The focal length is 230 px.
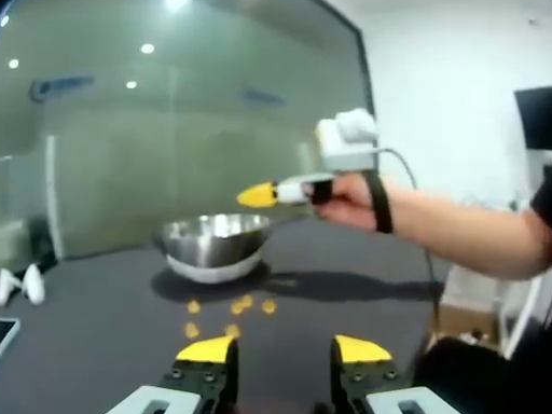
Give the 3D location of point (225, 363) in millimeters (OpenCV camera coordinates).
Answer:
(-21, 63, 75)

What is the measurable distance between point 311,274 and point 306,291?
5.9 cm

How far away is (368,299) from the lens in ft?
0.86

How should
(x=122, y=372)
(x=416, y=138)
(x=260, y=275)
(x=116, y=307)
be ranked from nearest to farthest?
(x=122, y=372)
(x=116, y=307)
(x=260, y=275)
(x=416, y=138)

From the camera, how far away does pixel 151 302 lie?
26.7 centimetres

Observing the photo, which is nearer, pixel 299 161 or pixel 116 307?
pixel 116 307

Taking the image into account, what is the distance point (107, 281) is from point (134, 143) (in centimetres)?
44.0

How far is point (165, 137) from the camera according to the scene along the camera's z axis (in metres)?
0.65

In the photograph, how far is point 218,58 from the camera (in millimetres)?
729

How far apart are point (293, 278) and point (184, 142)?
585 mm

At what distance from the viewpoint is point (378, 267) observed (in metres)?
0.36

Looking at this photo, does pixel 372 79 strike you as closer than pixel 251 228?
No

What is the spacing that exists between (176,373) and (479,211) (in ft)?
1.04

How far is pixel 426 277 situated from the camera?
11.70 inches

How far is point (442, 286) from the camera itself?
0.26 m

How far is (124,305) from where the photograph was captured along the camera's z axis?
0.25 m

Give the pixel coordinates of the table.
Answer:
[95, 334]

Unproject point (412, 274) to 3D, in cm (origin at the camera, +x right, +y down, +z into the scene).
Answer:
(22.6, 10.7, 31.8)
